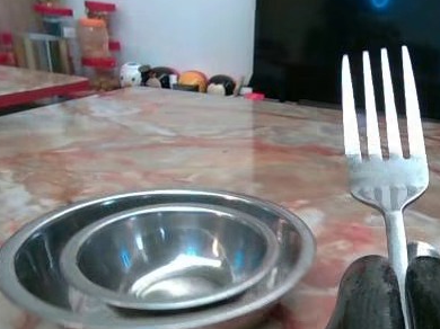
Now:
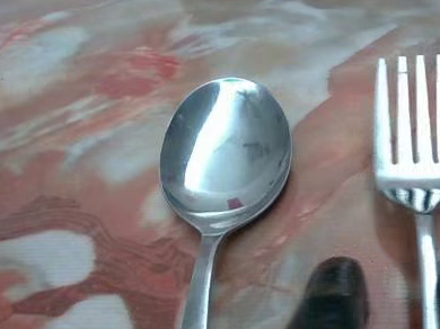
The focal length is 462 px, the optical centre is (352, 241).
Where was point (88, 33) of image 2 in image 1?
[322, 212]
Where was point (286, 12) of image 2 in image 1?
[416, 217]
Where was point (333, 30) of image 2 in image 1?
out of view
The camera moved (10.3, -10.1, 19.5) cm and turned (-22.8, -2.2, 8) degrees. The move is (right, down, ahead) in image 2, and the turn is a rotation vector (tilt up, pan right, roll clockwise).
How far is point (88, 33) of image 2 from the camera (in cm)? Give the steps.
Same point in image 1: (322, 212)
Lens distortion: small
With the camera's turn undone = (322, 212) rotated by (22.8, 2.2, -8) degrees = (320, 17)
Disparity in x = 320 - 88 = 232 px
Pixels from centre = 320 - 352 = -32 px
Depth = (focal length · move right - pixels from centre · move ahead) / disparity = (462 · 10.3 - (-32) · 19.5) / 232 = (4758.6 - (-624)) / 232 = 5382.6 / 232 = 23.2 cm
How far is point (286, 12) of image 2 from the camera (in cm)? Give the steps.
Same point in image 1: (416, 217)
Lens distortion: small
With the camera's turn undone = (416, 217) rotated by (22.8, 2.2, -8) degrees = (424, 6)
Disparity in x = 424 - 286 = 138 px
Pixels from centre = 424 - 352 = 72 px
Depth = (focal length · move right - pixels from centre · move ahead) / disparity = (462 · 10.3 - 72 · 19.5) / 138 = (4758.6 - 1404) / 138 = 3354.6 / 138 = 24.3 cm
